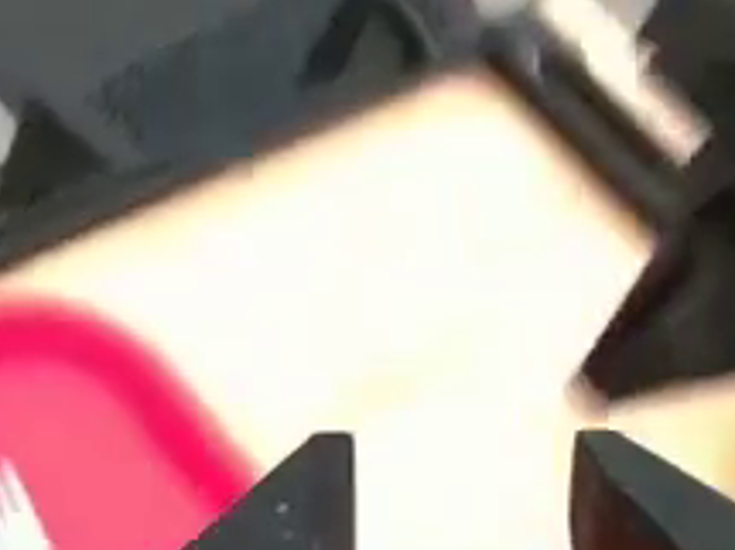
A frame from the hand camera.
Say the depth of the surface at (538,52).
80.6 centimetres

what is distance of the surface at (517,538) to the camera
55.6 centimetres

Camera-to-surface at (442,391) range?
59.3 centimetres

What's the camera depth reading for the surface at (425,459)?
56.1 centimetres

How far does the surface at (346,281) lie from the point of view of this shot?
61.1 centimetres

